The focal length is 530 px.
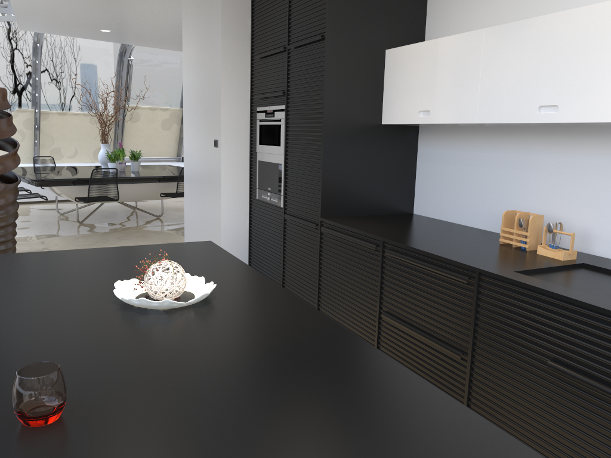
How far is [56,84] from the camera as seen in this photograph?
9.97 metres

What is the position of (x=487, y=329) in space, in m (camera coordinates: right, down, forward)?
(0.82, 0.45, 2.38)

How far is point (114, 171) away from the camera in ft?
23.5

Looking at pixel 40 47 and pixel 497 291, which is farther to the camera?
pixel 40 47

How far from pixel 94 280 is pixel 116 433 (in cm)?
112

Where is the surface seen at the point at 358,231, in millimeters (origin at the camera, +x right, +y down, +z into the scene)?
(331, 13, 3282)

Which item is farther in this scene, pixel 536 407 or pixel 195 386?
pixel 536 407

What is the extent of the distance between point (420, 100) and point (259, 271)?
7.30ft

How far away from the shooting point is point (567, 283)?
7.38 ft

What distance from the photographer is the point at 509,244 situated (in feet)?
9.71

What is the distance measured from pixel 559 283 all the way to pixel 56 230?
693cm

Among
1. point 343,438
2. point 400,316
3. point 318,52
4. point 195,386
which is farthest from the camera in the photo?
point 318,52

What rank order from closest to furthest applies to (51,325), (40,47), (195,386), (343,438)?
1. (343,438)
2. (195,386)
3. (51,325)
4. (40,47)

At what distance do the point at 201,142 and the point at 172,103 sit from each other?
6.71 meters

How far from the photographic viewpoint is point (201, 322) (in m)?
1.61

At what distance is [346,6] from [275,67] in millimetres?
922

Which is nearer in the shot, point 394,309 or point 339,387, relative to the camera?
point 339,387

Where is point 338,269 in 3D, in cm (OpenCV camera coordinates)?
(22, 27, 355)

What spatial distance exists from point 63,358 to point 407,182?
10.1 feet

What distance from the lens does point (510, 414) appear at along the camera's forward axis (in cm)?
228

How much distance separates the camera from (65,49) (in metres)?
9.78

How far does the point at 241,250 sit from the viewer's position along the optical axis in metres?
5.03

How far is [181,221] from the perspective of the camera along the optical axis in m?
8.49
